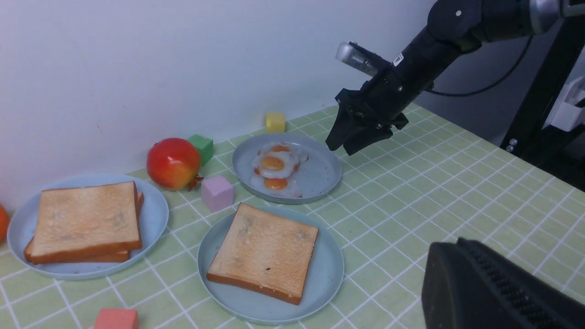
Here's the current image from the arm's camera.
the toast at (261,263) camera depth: 51.9 centimetres.
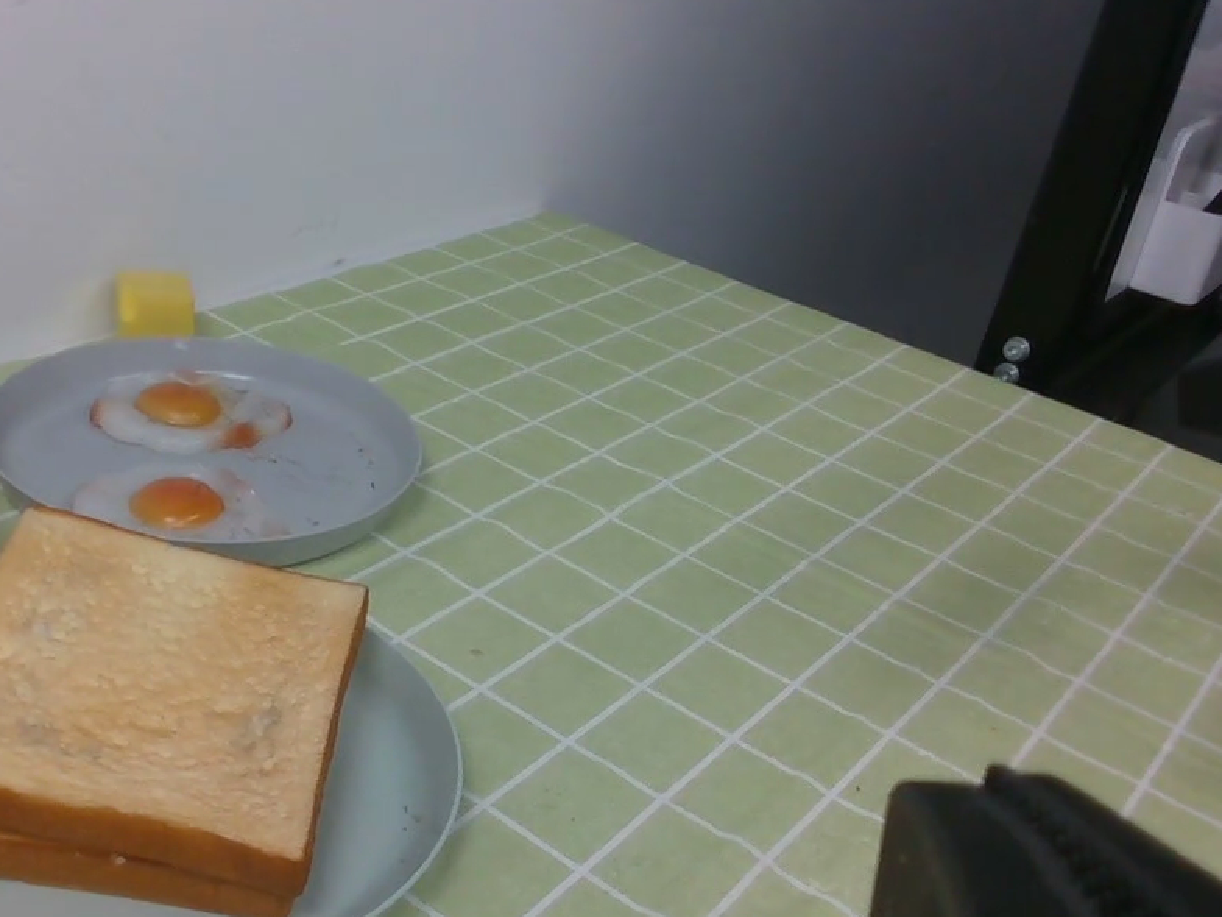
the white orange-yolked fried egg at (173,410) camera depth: 68.4 centimetres.
